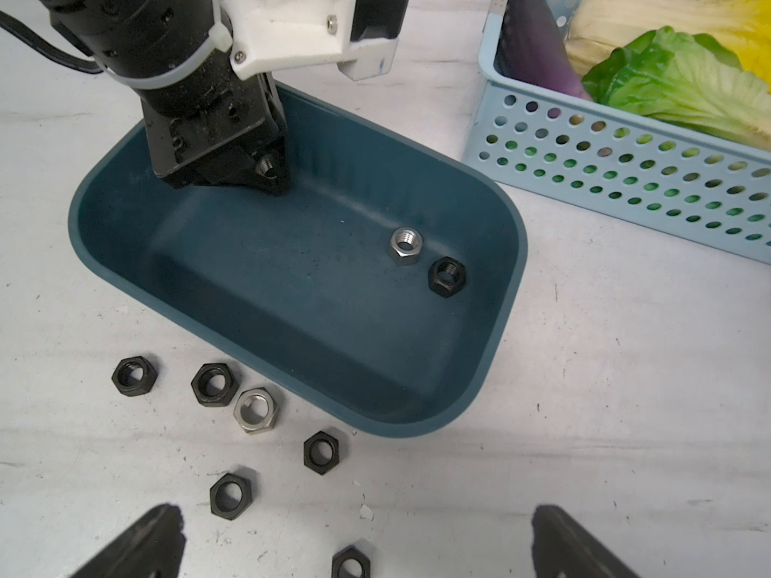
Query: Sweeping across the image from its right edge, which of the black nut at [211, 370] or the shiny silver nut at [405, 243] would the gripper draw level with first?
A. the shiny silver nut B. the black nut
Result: A. the shiny silver nut
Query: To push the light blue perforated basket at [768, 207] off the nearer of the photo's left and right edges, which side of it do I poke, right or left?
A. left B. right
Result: A. left
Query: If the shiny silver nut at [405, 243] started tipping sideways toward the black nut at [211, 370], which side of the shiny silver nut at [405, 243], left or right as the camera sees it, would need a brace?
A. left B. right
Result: A. left
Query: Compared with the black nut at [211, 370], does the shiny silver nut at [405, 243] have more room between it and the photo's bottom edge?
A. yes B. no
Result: A. yes
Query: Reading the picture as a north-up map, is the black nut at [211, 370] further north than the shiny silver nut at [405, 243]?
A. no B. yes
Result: A. no
